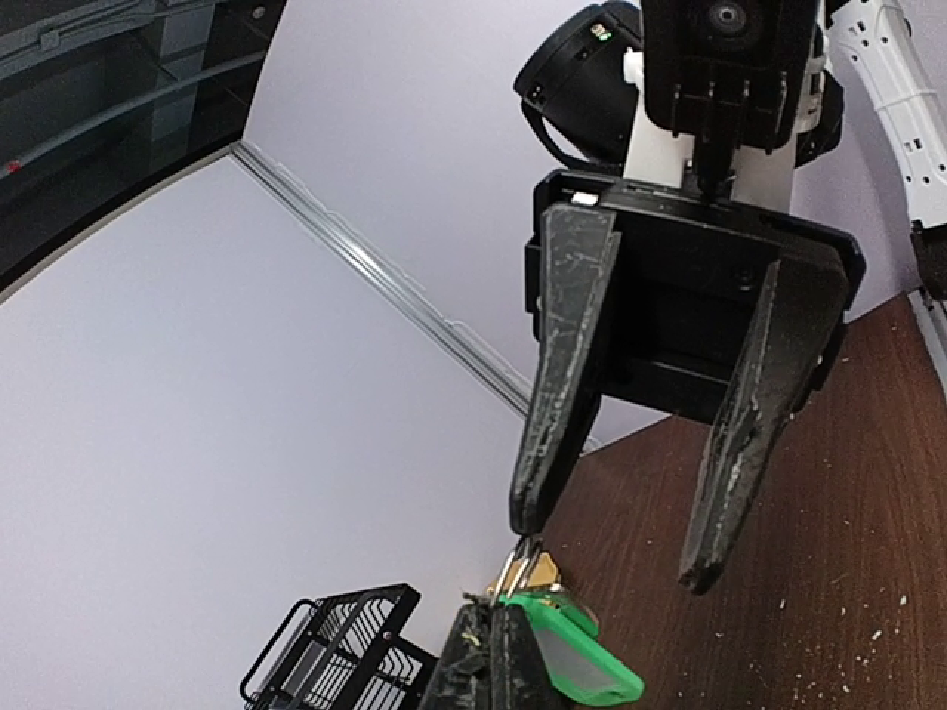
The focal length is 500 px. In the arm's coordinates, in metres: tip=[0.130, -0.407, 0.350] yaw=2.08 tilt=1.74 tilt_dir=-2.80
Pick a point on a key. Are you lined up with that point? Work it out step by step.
Key: pixel (576, 663)
Where the gripper would land, going straight down: (577, 681)
Gap right in the picture ≈ 0.002 m
Gap up in the picture ≈ 0.002 m
Picture right, in the arm's axes = (cos(yaw), sin(yaw)) = (cos(2.08), sin(2.08)) = (-0.487, 0.873)
Picture up, in the arm's axes = (-sin(yaw), cos(yaw)) = (-0.873, -0.487)
Move = gap right × picture right + gap up × picture up = 0.002 × (-0.487, 0.873) + 0.002 × (-0.873, -0.487) = (-0.003, 0.001) m
Goal = tip + move = (0.130, -0.407) + (-0.003, 0.001) = (0.127, -0.406) m
Distance to move = √((-0.003)² + 0.001²) = 0.003 m
Lined up (within 0.02 m)? 0.003 < 0.02, so yes
